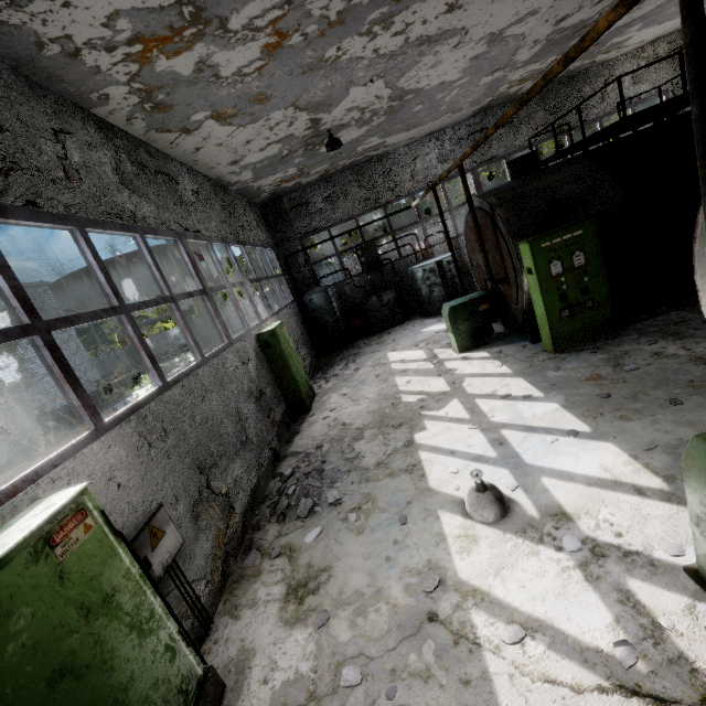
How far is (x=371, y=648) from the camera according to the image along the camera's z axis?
10.9 feet

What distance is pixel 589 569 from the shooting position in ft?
10.7

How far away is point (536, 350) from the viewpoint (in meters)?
8.07

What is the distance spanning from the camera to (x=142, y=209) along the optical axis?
601 centimetres

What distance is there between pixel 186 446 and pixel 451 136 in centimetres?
1545

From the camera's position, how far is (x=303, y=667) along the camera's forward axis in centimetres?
337

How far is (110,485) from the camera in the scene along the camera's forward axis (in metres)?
3.59

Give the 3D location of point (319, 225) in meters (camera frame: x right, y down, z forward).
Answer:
(-1.48, -5.61, 15.53)

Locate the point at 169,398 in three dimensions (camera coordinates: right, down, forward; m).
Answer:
(-2.57, 0.64, 4.94)

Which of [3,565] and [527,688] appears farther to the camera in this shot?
[527,688]

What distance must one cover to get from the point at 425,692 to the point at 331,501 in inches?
113

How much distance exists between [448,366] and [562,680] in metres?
6.84

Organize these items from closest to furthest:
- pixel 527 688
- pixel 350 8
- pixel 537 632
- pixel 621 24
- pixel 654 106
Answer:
pixel 527 688, pixel 537 632, pixel 350 8, pixel 654 106, pixel 621 24

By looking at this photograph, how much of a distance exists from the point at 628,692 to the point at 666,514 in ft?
5.75

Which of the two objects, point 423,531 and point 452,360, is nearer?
point 423,531

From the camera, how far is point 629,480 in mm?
3984

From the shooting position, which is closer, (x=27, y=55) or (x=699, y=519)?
(x=699, y=519)

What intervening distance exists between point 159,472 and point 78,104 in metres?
5.55

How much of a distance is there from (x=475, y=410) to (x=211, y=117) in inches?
304

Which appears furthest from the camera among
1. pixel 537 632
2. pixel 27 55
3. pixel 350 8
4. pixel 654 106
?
pixel 654 106

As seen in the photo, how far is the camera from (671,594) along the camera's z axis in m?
2.85

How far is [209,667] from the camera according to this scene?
132 inches

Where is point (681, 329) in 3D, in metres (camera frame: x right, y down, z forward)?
(6.16, -0.44, 6.62)
